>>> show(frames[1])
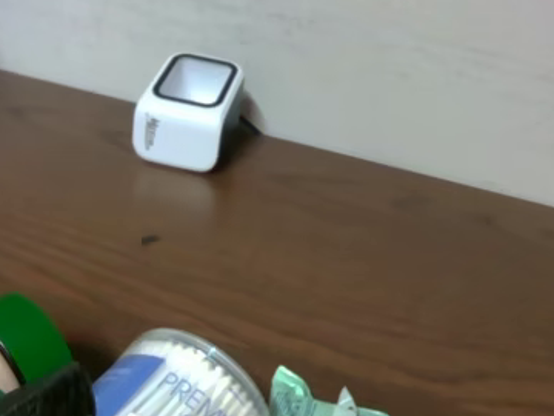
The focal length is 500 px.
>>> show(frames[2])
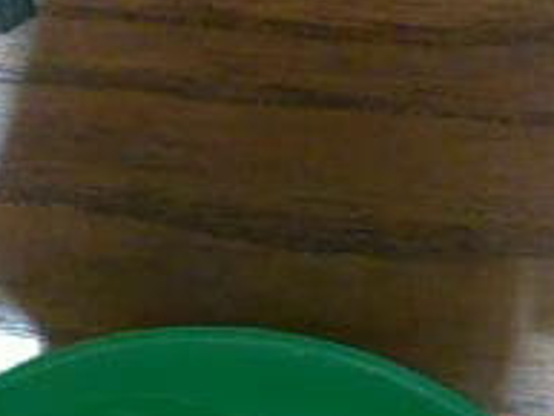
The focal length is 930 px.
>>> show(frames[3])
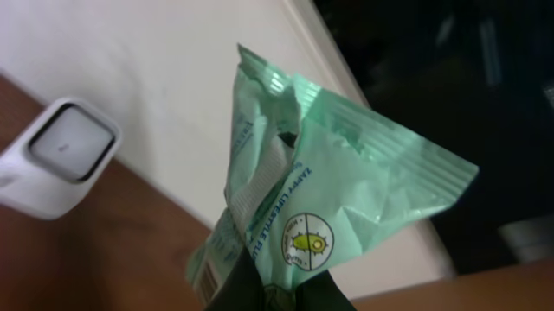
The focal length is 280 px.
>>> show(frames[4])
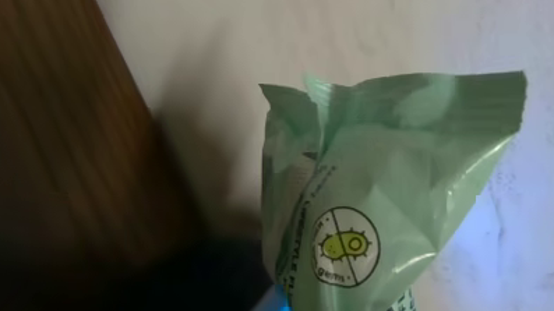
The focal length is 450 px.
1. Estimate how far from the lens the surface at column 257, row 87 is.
18.8 centimeters
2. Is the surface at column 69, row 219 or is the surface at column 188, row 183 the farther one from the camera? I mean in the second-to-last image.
the surface at column 188, row 183
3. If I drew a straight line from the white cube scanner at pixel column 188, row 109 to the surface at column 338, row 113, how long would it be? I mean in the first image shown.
18.8 centimeters
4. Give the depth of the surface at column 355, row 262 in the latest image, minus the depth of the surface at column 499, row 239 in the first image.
-42.5 centimeters
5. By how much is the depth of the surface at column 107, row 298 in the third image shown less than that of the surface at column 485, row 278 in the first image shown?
6.2 centimeters
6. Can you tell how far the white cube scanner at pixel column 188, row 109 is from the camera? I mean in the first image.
50.7 centimeters
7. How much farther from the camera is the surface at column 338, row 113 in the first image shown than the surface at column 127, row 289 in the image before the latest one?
21.0 centimeters
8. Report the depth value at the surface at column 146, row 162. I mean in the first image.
53.2 centimeters
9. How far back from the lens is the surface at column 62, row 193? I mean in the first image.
46.2 centimeters
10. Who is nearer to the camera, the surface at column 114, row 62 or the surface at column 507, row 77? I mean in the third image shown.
the surface at column 114, row 62
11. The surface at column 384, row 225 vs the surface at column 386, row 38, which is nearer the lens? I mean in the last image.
the surface at column 384, row 225
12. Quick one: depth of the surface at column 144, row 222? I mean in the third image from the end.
10.7 centimeters
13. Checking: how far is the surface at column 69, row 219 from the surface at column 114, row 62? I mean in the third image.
21.5 centimeters
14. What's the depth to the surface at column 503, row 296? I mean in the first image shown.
40.9 centimeters
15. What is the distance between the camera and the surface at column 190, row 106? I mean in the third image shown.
39.7 centimeters
